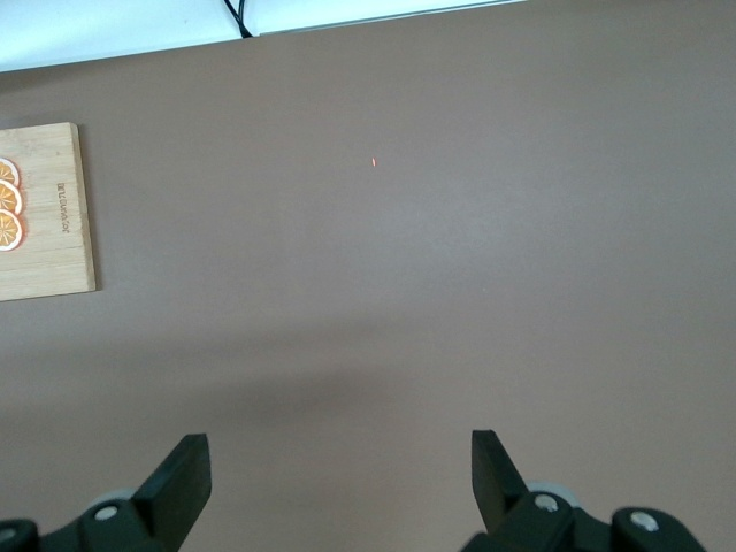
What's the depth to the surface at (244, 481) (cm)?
62.6cm

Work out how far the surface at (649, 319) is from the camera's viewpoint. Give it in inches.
23.4in

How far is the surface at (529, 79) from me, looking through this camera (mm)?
596mm

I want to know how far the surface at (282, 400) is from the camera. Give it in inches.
24.5in

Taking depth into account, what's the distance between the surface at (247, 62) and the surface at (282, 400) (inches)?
18.6in

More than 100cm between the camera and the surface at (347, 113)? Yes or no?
No

